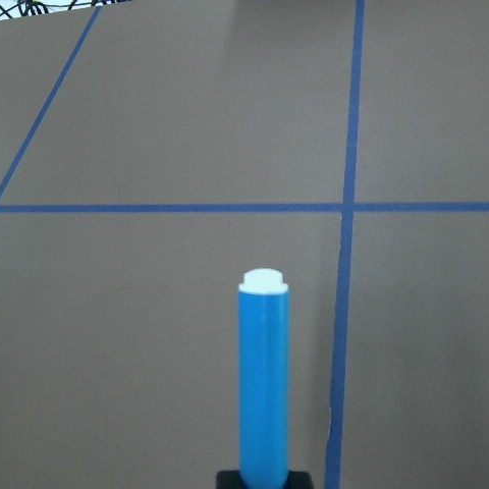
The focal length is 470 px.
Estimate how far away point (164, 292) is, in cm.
42.9
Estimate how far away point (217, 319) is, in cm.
40.2
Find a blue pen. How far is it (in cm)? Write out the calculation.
Position in the image: (264, 297)
Endpoints: (239, 378), (286, 378)
Apparent size = 286 − 239 = 47 px
Actual size ≈ 1.4 cm
Depth = focal length × actual size ÷ apparent size = 470 × 1.4 ÷ 47 = 14.0 cm
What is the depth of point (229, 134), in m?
0.520
